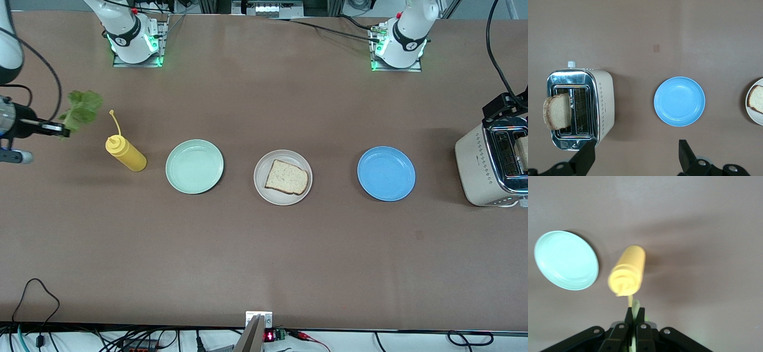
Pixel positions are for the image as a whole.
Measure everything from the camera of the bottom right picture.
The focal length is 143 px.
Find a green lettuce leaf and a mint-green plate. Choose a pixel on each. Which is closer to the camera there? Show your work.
Green lettuce leaf: pixel (635, 307), depth ≈ 15.2 cm
Mint-green plate: pixel (567, 260), depth ≈ 45.6 cm
Compare the depths: 15.2 < 45.6
Answer: green lettuce leaf
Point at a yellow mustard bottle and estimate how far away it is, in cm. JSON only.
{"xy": [627, 273], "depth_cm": 27.3}
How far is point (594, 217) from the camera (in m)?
0.398
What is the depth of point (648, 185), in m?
0.353
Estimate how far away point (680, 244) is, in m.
0.407
